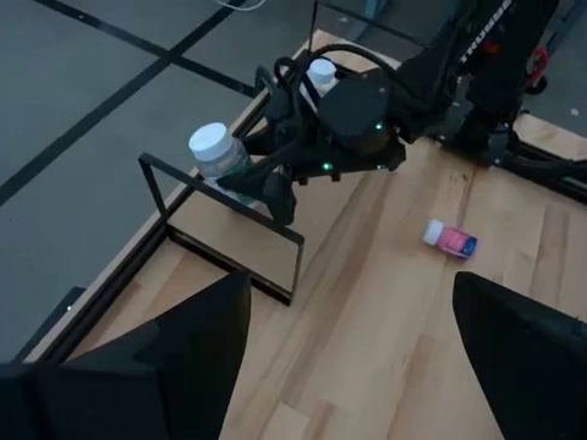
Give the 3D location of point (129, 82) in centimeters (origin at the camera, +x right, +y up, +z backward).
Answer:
(-79.7, 67.0, -198.8)

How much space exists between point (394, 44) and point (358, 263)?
216.5 cm

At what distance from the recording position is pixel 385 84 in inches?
14.44

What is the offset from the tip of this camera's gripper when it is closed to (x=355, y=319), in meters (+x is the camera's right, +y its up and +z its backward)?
(0.068, -0.118, -0.434)

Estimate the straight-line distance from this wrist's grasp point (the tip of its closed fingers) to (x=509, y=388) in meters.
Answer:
0.043

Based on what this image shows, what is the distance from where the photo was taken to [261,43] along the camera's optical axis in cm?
225.8

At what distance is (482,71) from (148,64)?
1895 mm

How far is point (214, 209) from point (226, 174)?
10.2 cm

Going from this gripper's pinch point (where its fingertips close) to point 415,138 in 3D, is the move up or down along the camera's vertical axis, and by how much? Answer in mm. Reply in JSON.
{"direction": "up", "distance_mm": 108}

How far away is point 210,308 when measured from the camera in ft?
0.265

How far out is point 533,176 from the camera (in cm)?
69.6

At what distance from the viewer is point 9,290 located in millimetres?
1381

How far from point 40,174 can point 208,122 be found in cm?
71.1

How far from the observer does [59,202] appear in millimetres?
1585

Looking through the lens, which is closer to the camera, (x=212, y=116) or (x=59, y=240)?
(x=59, y=240)

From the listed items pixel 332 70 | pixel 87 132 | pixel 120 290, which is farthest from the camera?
pixel 87 132

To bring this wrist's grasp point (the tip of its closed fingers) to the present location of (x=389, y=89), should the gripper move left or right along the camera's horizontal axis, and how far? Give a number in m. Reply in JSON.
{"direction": "right", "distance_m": 0.072}

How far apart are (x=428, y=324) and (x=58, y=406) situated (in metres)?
0.563

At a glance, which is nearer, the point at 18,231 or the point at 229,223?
the point at 229,223

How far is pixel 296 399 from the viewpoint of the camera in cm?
48.3

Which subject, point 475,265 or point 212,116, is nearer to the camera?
point 475,265

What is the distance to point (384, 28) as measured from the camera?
238.0 cm

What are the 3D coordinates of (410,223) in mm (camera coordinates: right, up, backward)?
(191, -5, -635)

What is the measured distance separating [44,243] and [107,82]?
0.895 metres

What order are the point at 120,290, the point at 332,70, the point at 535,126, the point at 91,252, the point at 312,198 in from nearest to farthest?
the point at 120,290 → the point at 312,198 → the point at 332,70 → the point at 535,126 → the point at 91,252

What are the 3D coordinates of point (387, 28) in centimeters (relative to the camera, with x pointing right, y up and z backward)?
(57.4, 117.1, -238.4)

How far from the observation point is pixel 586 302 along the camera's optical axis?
1.902 feet
